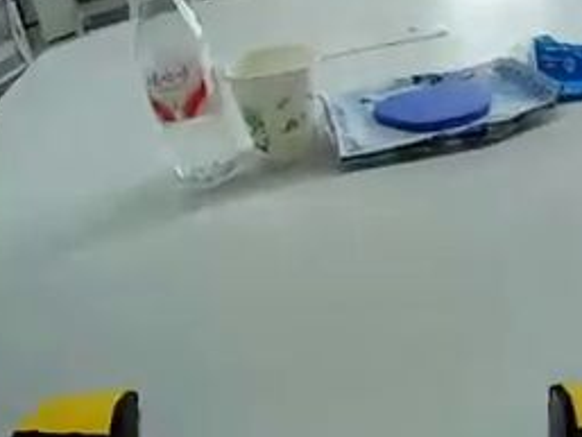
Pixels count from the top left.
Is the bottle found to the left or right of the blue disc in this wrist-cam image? left
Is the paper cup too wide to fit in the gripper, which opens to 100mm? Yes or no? no
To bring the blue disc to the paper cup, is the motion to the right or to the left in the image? left
